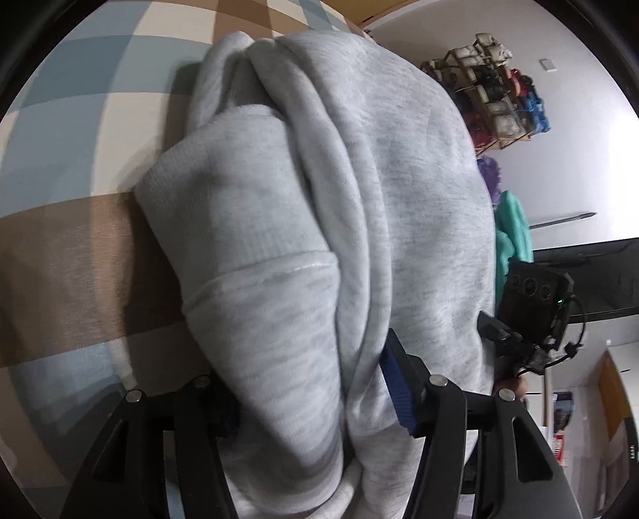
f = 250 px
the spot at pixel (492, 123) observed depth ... 89 centimetres
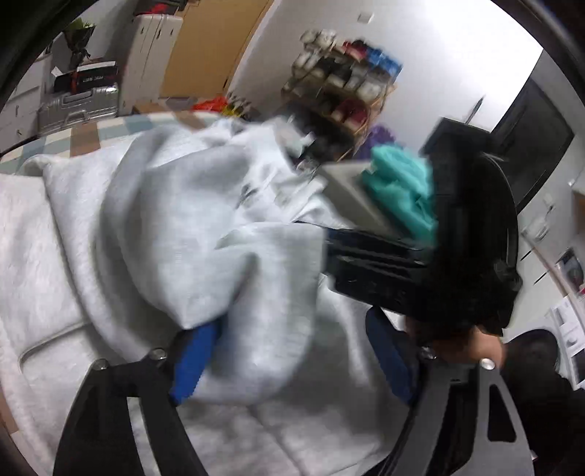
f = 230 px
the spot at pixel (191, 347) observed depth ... 8 centimetres
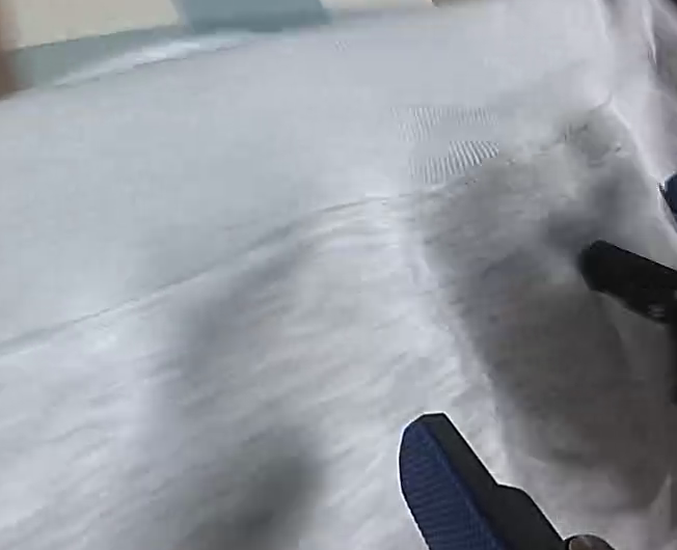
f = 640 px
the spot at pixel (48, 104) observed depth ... 16 centimetres
